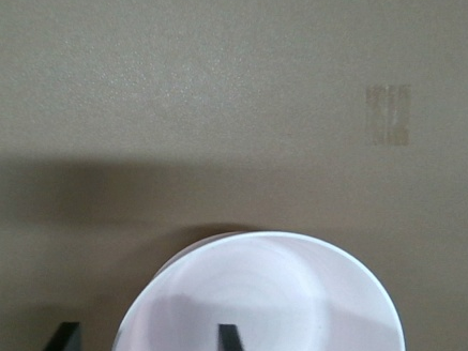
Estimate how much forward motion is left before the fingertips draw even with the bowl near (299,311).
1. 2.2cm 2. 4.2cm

2.

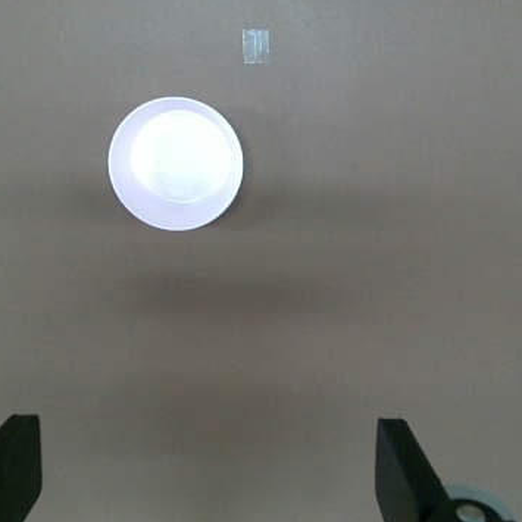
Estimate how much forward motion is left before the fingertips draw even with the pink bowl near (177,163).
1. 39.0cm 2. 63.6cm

1.

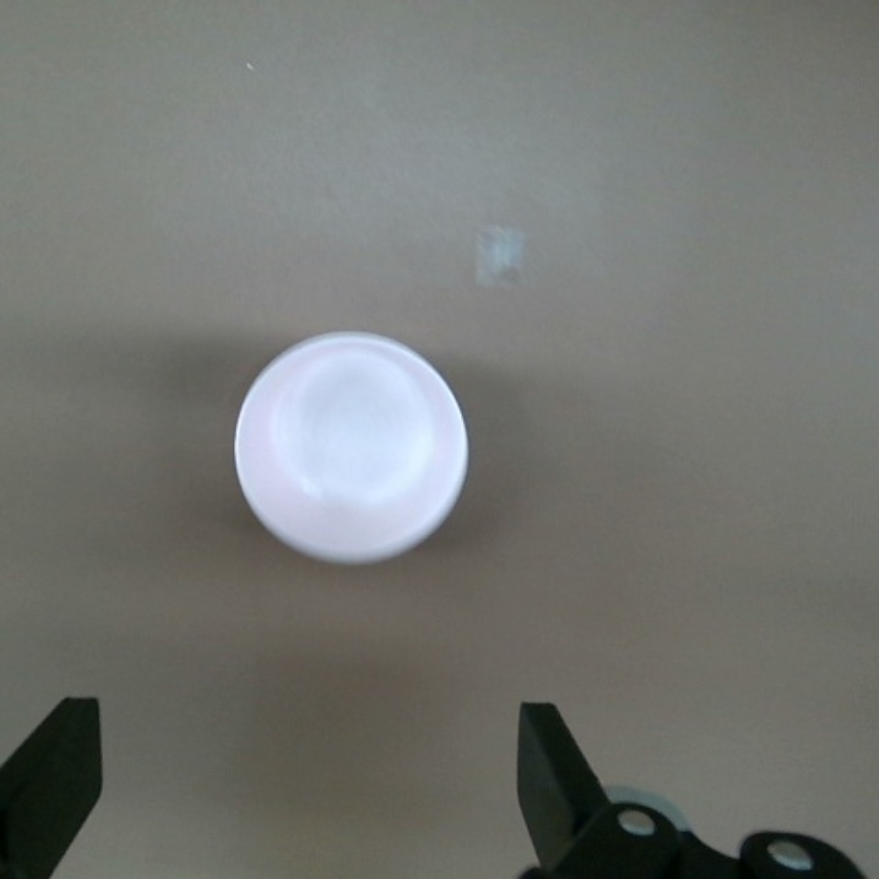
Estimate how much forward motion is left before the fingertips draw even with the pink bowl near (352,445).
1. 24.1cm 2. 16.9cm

1.

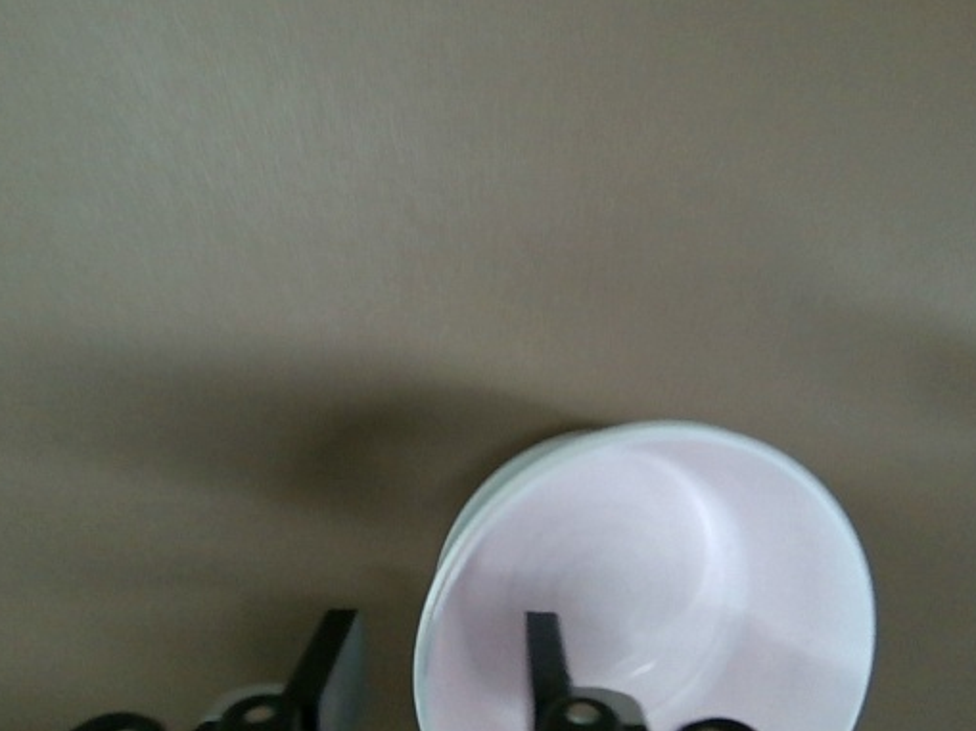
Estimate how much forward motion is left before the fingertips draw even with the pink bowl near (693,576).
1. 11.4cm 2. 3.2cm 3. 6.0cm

3.

